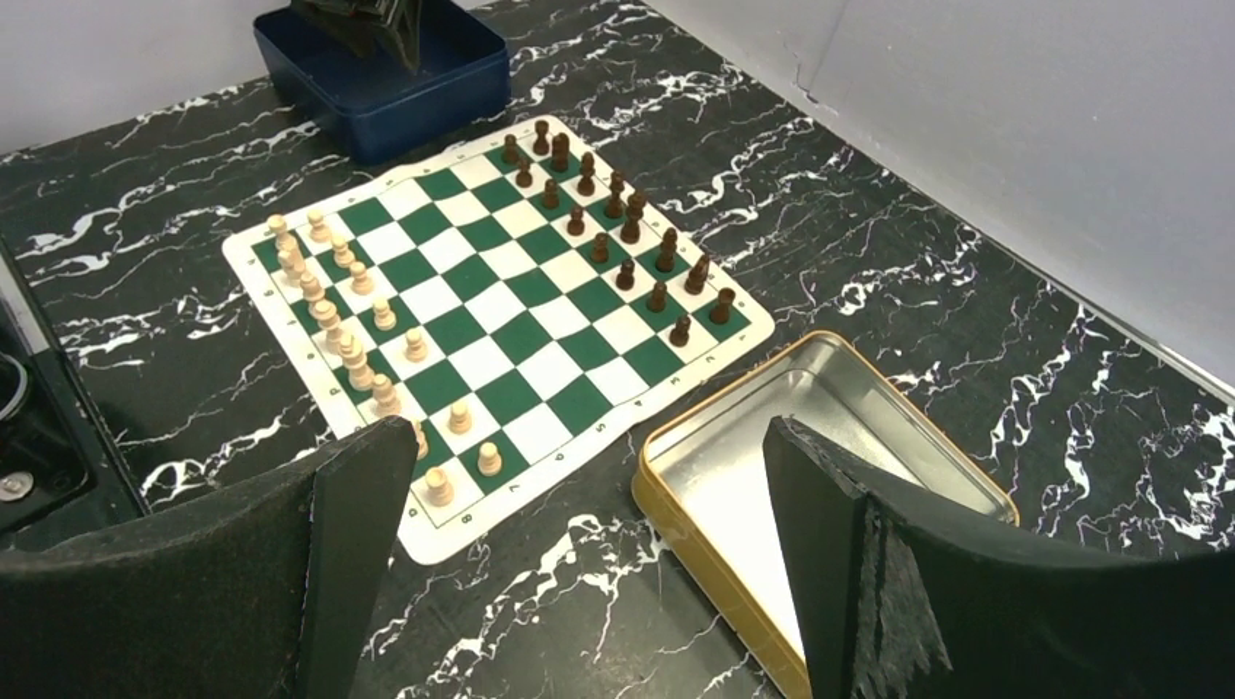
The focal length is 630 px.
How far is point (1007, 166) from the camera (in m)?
0.604
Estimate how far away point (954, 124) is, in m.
0.621
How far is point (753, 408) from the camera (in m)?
0.477
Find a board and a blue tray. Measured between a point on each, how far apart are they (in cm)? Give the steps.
Board: at (564, 364), depth ~ 48.4 cm
Blue tray: at (383, 108), depth ~ 55.0 cm
Gap in the image plane ~ 27.7 cm
Depth gap = 55.0 - 48.4 = 6.6 cm
Straight-line distance = sqrt(gap in the image plane**2 + depth gap**2) = sqrt(27.7**2 + 6.6**2) = 28.5 cm
